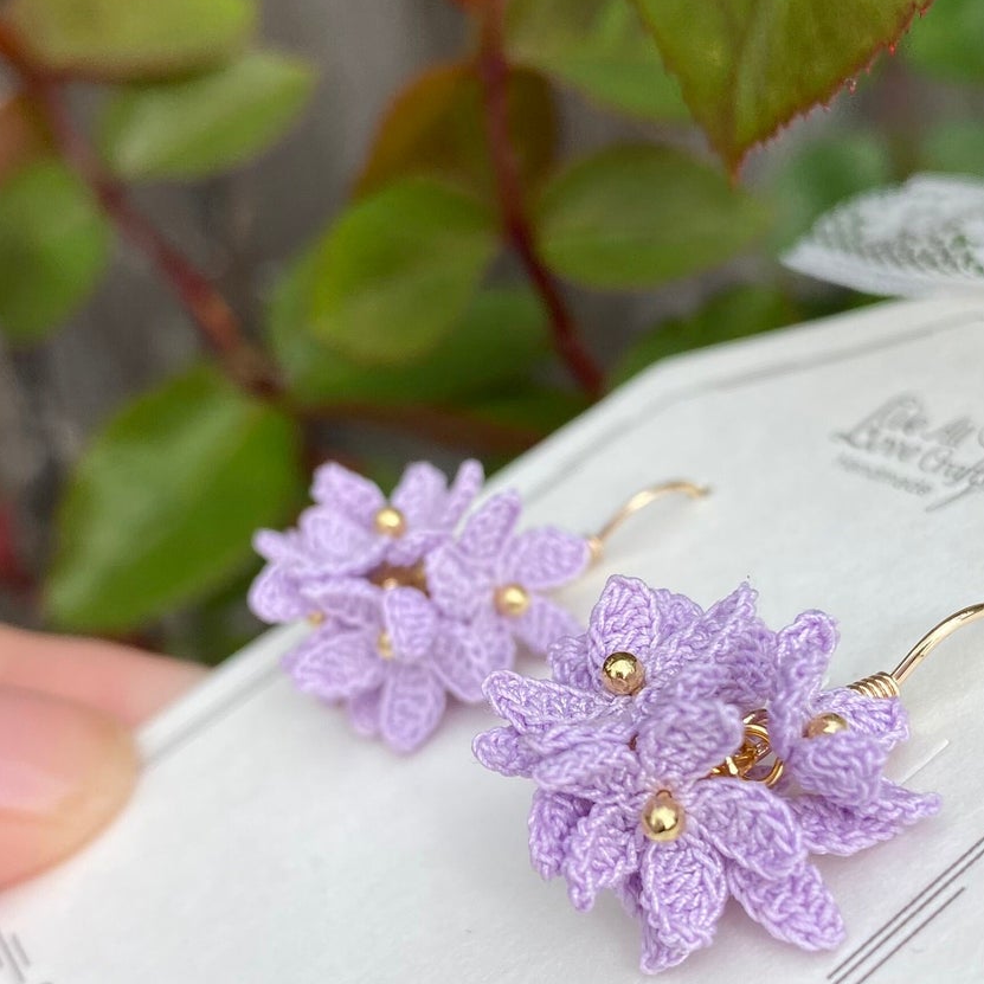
the purple crochet flower earring at pixel (705, 761) - width: 1 inch
camera-to-purple crochet flower earring at pixel (705, 761) distance: 4 inches
